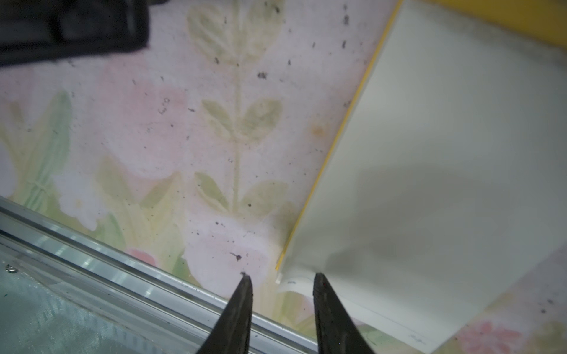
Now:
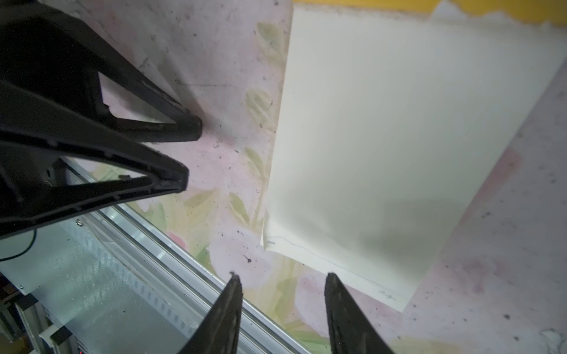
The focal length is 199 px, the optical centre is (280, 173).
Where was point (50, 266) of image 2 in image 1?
out of view
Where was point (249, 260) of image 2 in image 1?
[238, 257]
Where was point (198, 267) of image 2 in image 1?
[177, 284]
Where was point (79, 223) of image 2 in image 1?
[11, 269]
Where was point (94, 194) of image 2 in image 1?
moved
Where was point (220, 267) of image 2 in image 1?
[204, 275]
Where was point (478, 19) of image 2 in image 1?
out of view
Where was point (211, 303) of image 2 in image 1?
[203, 325]
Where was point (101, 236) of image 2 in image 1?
[45, 278]
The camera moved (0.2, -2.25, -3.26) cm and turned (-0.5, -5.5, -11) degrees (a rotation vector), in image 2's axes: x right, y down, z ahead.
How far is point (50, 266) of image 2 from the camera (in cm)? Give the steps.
In image 1: out of view, so can't triangulate
Depth ~ 34.9 cm
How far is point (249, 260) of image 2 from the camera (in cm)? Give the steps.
In image 1: (238, 257)
Lens distortion: small, but non-square pixels can throw off triangulation
Depth ~ 16.4 cm
